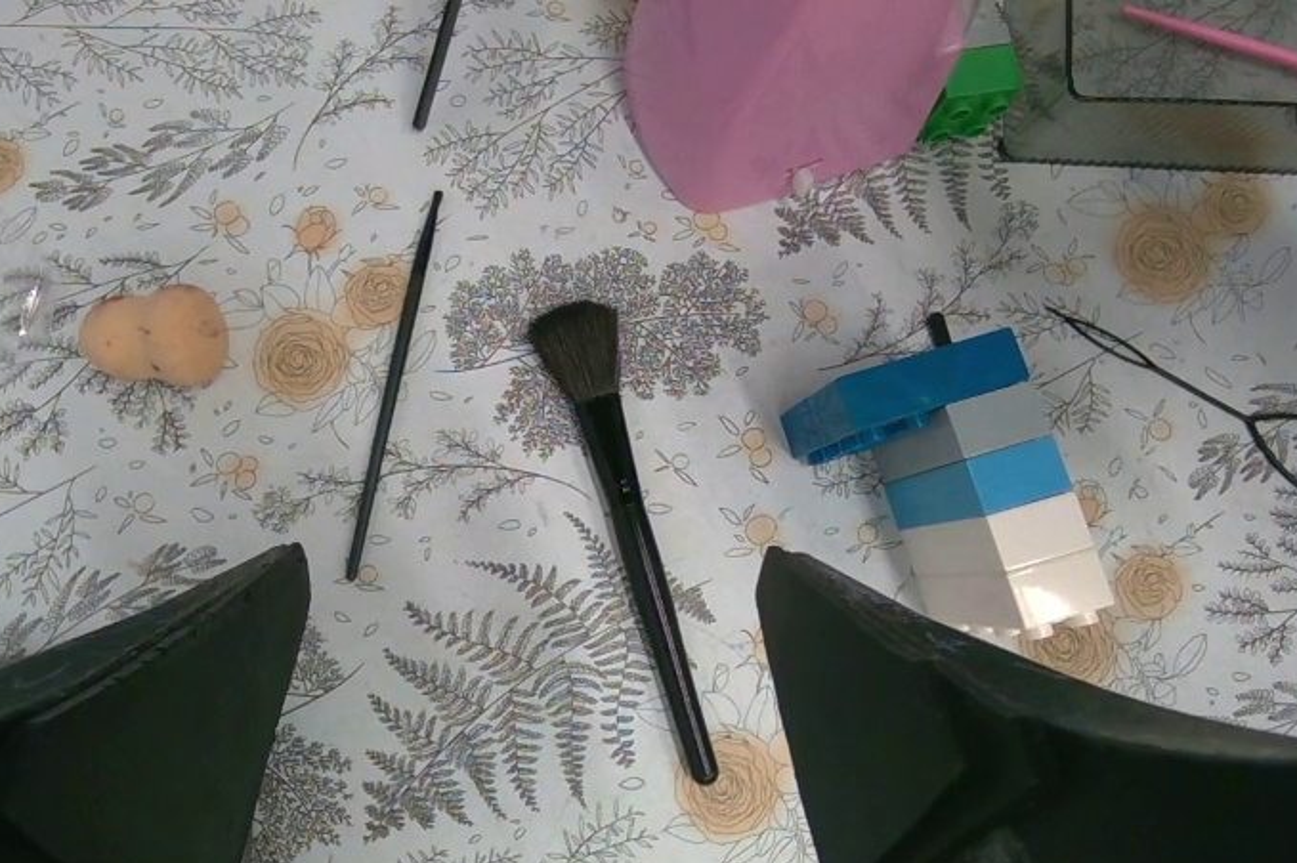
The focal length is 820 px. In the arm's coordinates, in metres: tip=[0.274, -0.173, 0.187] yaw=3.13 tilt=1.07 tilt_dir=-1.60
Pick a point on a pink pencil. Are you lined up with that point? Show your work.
Pink pencil: pixel (1257, 48)
Spot straight below the gripper: (522, 601)
Gap right in the picture ≈ 0.321 m
Gap up in the picture ≈ 0.239 m
Picture right, in the arm's axes = (cos(yaw), sin(yaw)) = (cos(3.13), sin(3.13)) = (-1.000, 0.012)
Picture up, in the arm's axes = (-sin(yaw), cos(yaw)) = (-0.012, -1.000)
Move = gap right × picture right + gap up × picture up = 0.321 × (-1.000, 0.012) + 0.239 × (-0.012, -1.000) = (-0.324, -0.235) m
Target = tip + move = (0.274, -0.173) + (-0.324, -0.235) = (-0.050, -0.408) m
Distance to move = √((-0.324)² + (-0.235)²) = 0.400 m
Lined up (within 0.02 m)? 0.400 ≥ 0.02, so no
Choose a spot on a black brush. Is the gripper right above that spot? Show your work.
Black brush: pixel (577, 329)
Spot straight below the gripper: (522, 601)
Gap right in the picture ≈ 0.021 m
Gap up in the picture ≈ 0.104 m
Picture right, in the arm's axes = (cos(yaw), sin(yaw)) = (cos(3.13), sin(3.13)) = (-1.000, 0.012)
Picture up, in the arm's axes = (-sin(yaw), cos(yaw)) = (-0.012, -1.000)
Move = gap right × picture right + gap up × picture up = 0.021 × (-1.000, 0.012) + 0.104 × (-0.012, -1.000) = (-0.022, -0.104) m
Target = tip + move = (0.274, -0.173) + (-0.022, -0.104) = (0.252, -0.277) m
Distance to move = √((-0.022)² + (-0.104)²) = 0.106 m
Lined up (within 0.02 m)? 0.106 ≥ 0.02, so no
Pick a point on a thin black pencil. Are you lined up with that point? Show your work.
Thin black pencil: pixel (425, 243)
Spot straight below the gripper: (522, 601)
Gap right in the picture ≈ -0.041 m
Gap up in the picture ≈ 0.147 m
Picture right, in the arm's axes = (cos(yaw), sin(yaw)) = (cos(3.13), sin(3.13)) = (-1.000, 0.012)
Picture up, in the arm's axes = (-sin(yaw), cos(yaw)) = (-0.012, -1.000)
Move = gap right × picture right + gap up × picture up = -0.041 × (-1.000, 0.012) + 0.147 × (-0.012, -1.000) = (0.039, -0.147) m
Target = tip + move = (0.274, -0.173) + (0.039, -0.147) = (0.313, -0.320) m
Distance to move = √(0.039² + (-0.147)²) = 0.152 m
Lined up (within 0.02 m)? 0.152 ≥ 0.02, so no
